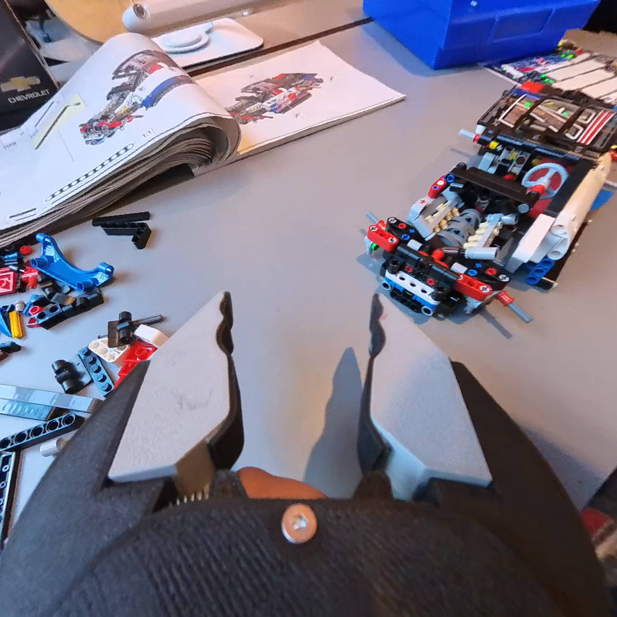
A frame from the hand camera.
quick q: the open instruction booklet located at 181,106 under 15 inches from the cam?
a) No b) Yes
b) Yes
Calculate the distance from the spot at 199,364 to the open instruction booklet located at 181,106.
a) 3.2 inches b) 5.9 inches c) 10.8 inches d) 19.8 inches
c) 10.8 inches
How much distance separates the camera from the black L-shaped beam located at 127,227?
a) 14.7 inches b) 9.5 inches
b) 9.5 inches
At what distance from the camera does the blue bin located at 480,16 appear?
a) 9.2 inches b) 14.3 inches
b) 14.3 inches
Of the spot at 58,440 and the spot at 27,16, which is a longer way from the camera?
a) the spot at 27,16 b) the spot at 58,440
a) the spot at 27,16
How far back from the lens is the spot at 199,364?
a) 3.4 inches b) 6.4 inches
a) 3.4 inches
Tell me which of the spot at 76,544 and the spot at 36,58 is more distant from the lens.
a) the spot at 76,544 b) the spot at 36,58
b) the spot at 36,58
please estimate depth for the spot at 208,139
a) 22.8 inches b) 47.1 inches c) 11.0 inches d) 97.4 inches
c) 11.0 inches
